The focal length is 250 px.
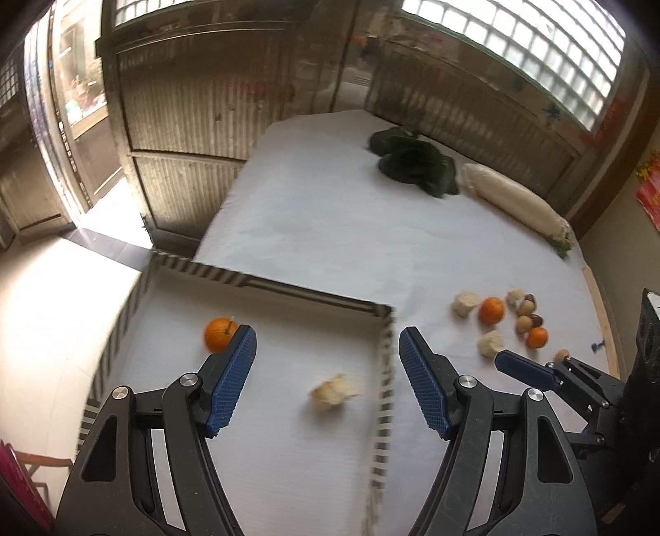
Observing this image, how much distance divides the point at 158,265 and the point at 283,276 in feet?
0.409

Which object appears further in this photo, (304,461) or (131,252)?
(131,252)

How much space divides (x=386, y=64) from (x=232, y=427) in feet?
2.155

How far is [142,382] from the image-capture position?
155 millimetres

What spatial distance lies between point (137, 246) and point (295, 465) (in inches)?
55.44

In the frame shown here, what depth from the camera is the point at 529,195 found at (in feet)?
1.228

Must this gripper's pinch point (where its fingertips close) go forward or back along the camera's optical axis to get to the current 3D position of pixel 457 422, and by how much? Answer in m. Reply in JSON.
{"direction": "back", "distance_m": 0.071}

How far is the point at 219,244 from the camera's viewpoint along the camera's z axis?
258 millimetres

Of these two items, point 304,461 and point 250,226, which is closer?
point 304,461

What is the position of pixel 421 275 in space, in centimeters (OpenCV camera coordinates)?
(11.0, 0.7, 28.0)

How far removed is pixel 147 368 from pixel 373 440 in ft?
0.647

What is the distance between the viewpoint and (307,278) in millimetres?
251

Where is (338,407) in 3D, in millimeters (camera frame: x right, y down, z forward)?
(9, 110, 182)

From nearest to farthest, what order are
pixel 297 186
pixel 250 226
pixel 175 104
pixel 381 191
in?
pixel 250 226 < pixel 297 186 < pixel 381 191 < pixel 175 104

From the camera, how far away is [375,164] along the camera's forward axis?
40.7 centimetres

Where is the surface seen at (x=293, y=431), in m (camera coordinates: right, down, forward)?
(-0.026, 0.124, 0.164)

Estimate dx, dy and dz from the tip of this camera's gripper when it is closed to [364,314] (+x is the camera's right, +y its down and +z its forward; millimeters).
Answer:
(32, 4, 85)

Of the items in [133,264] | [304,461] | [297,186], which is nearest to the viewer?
[304,461]

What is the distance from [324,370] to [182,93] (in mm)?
780

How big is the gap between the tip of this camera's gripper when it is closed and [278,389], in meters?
0.088

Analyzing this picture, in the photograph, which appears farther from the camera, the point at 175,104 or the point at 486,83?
the point at 175,104

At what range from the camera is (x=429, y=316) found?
0.251 m

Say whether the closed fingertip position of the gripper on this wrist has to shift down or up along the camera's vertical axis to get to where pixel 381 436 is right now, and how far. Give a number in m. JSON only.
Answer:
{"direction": "down", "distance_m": 0.085}

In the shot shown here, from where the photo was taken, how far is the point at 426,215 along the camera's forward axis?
1.148ft

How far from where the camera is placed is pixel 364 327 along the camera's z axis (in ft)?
0.731

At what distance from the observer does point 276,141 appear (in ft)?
1.323

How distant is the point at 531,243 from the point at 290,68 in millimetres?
650
